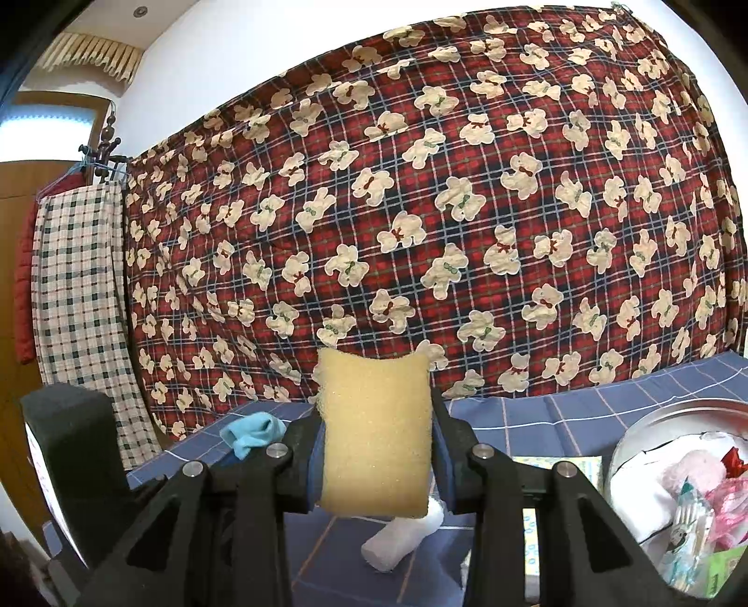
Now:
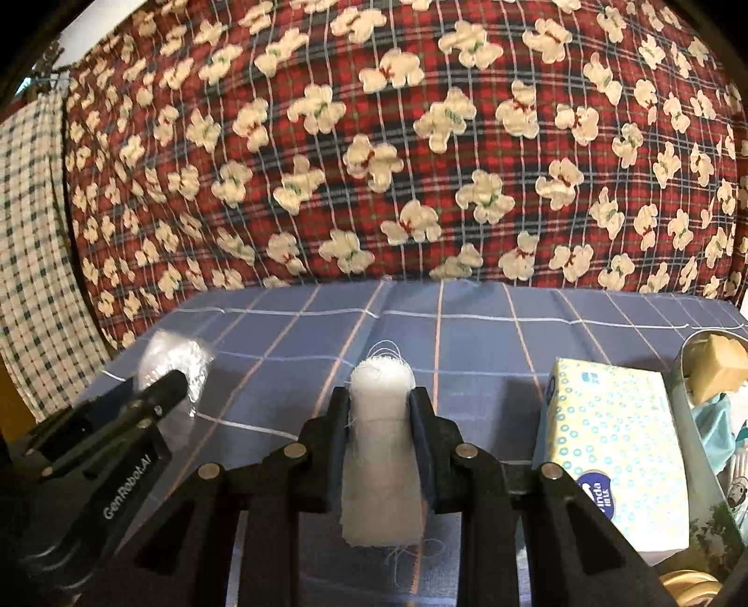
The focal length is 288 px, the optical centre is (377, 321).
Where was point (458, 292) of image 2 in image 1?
[465, 408]
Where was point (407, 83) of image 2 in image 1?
[413, 243]
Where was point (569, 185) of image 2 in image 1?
[551, 306]
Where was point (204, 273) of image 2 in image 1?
[256, 386]
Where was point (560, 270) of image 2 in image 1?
[552, 378]
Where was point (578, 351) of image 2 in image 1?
[556, 448]
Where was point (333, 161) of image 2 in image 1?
[361, 310]
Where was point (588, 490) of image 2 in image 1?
hidden
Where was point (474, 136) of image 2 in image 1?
[468, 282]
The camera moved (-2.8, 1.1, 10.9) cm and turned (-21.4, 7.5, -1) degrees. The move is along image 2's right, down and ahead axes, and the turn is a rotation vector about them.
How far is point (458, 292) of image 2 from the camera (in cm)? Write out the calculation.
Match in image 1: (465, 408)
Lens distortion: small
Without the rotation = (465, 408) rotated by (21.4, -7.5, 1) degrees = (422, 298)
Parallax in x = 422 − 458 = -36 px
Pixels from centre = 422 − 377 = 45 px
Depth = (focal length × move right − pixels from centre × move ahead) ÷ parallax = (288 × (-2.8) − 45 × 10.9) ÷ (-36) = (-806.4 − 490.5) ÷ (-36) = -1296.9 ÷ (-36) = 36.0 cm
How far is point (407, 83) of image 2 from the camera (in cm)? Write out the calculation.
Match in image 1: (413, 243)
Lens distortion: too large to triangulate
Depth ≈ 24.8 cm
